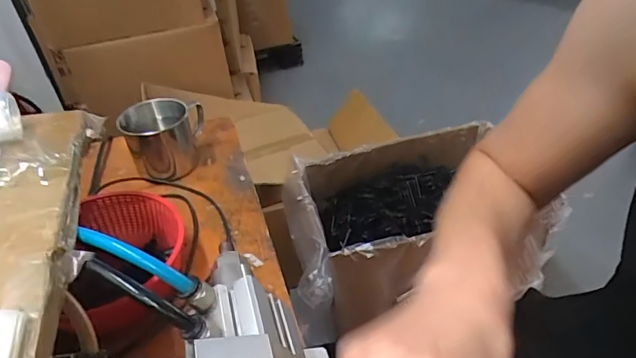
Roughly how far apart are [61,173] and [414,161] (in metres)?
0.93

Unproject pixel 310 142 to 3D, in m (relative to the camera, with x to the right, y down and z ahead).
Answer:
(-0.023, -0.108, 1.350)

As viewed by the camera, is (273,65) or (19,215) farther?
(273,65)

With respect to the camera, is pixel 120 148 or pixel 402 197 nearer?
pixel 120 148

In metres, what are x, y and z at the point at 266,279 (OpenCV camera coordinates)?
(-0.044, 0.086, 0.391)

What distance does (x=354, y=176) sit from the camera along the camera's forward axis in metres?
1.09

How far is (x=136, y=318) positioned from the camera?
36.2 cm

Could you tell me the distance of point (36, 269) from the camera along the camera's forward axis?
0.22 m

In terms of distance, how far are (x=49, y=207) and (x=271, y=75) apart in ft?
7.64

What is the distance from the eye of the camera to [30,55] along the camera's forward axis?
5.458 ft

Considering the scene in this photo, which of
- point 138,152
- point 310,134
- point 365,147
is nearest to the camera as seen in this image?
point 138,152

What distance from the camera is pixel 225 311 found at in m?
0.26

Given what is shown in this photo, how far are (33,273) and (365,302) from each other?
27.24 inches

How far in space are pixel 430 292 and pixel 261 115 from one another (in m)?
1.32

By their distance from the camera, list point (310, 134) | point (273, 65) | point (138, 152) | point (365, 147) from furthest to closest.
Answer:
1. point (273, 65)
2. point (310, 134)
3. point (365, 147)
4. point (138, 152)

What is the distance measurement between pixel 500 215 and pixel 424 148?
0.80 meters

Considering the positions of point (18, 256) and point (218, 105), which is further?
point (218, 105)

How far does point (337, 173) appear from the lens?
1045 millimetres

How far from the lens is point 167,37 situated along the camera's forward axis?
1214mm

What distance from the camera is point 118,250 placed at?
248 mm

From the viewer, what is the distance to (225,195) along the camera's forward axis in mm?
483

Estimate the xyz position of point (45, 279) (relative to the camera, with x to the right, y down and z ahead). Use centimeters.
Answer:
(-12.7, 4.7, 21.4)

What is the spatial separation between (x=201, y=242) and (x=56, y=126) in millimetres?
160
